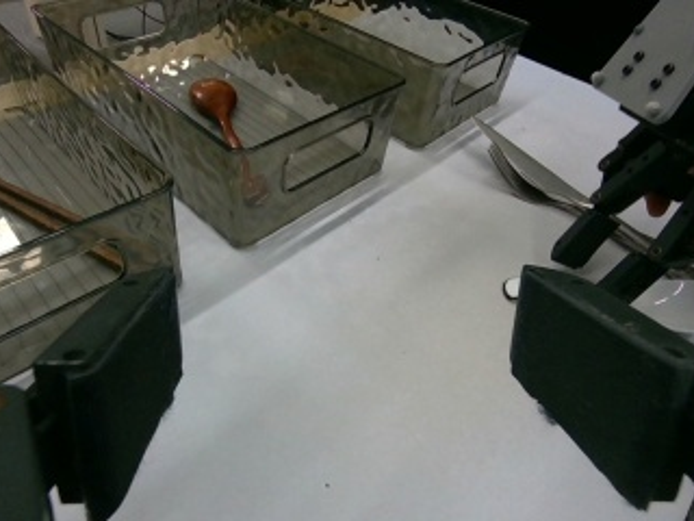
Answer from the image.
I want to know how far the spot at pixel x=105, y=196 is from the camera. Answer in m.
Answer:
Maybe 0.312 m.
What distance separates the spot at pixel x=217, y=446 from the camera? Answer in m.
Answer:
Roughly 0.214 m.
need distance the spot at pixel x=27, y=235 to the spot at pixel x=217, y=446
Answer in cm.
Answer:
That's roughly 18.6 cm.
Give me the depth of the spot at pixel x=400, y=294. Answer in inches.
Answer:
It's 11.7 in away.
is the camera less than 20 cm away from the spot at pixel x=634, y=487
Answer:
Yes.
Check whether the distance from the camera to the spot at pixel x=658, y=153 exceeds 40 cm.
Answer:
No.
